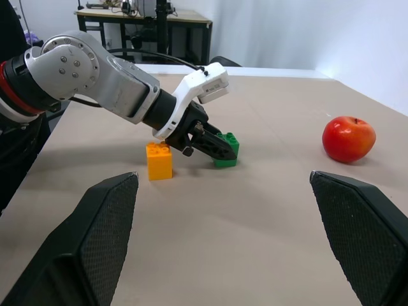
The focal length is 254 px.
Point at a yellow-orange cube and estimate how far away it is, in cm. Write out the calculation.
Pixel: (159, 160)
Edge pixels: (158, 143), (161, 179)
Apparent size = √((161 − 158)² + (179 − 143)²) = 36 px
Real size ≈ 4.8 cm
Distance from the camera = focal length × real size ÷ apparent size = 254 × 4.8 ÷ 36 = 33.9 cm
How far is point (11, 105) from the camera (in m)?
0.26
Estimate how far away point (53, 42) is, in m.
0.24
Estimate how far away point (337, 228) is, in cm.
8.3
